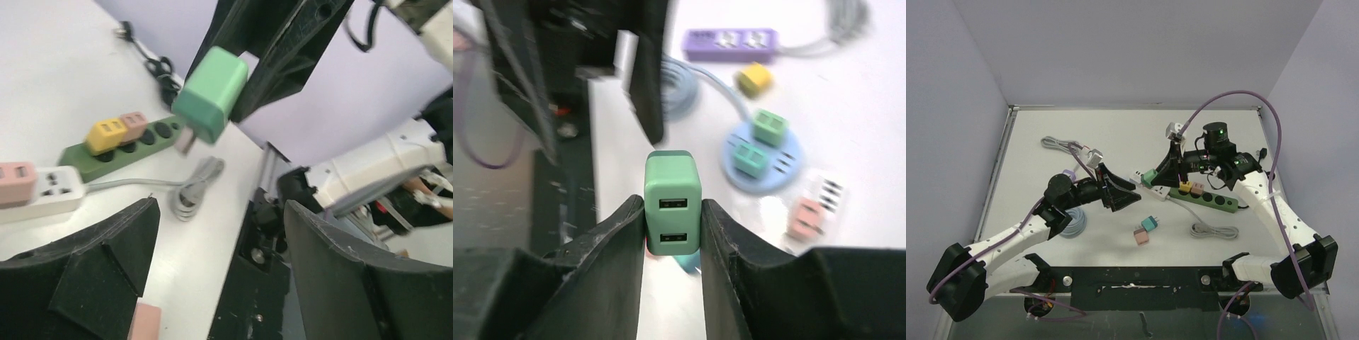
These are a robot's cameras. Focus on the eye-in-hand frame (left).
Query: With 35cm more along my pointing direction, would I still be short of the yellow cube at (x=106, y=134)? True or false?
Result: False
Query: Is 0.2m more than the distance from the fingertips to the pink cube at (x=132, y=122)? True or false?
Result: False
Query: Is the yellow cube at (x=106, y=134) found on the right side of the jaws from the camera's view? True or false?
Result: False
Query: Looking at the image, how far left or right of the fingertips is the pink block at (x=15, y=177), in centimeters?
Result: Approximately 19.4cm left.
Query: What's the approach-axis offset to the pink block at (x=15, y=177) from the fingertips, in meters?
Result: Close to 0.072m.
